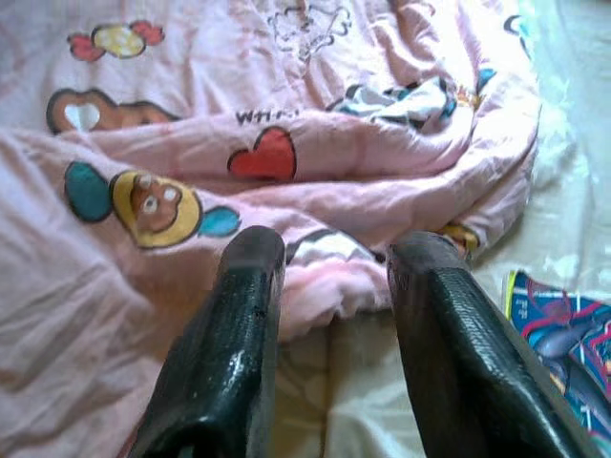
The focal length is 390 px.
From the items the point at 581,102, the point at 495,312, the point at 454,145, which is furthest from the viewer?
the point at 581,102

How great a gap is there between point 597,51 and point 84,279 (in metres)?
0.871

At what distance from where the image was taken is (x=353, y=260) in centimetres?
31.1

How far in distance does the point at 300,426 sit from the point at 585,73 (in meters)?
0.721

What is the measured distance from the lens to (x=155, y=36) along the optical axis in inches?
20.24

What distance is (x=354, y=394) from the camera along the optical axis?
12.29 inches

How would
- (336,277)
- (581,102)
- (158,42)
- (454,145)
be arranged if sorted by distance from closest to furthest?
(336,277) → (454,145) → (158,42) → (581,102)

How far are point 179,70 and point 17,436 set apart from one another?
41.0 cm

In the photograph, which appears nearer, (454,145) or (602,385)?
(602,385)

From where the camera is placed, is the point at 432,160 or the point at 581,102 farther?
the point at 581,102

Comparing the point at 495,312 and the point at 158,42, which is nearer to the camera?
the point at 495,312

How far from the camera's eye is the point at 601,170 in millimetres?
516

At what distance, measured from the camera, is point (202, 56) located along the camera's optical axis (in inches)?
19.83

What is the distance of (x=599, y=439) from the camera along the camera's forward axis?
1.034 ft

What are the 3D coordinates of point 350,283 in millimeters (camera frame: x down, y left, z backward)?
(41, -33, -278)

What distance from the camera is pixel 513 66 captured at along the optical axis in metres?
0.538

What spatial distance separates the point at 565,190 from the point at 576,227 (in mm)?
57

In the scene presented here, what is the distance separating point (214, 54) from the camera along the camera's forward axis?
20.03 inches

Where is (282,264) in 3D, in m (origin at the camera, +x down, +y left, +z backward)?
(0.009, 0.006, -0.093)

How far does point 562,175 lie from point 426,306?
1.756ft

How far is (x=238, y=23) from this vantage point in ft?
1.833

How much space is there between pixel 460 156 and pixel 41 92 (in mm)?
475

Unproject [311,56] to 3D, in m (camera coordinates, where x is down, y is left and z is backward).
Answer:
(-0.238, -0.009, -0.532)
